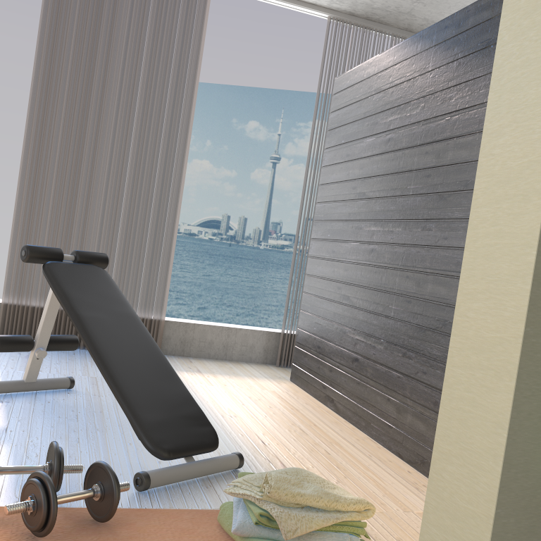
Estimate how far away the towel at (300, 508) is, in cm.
194.8
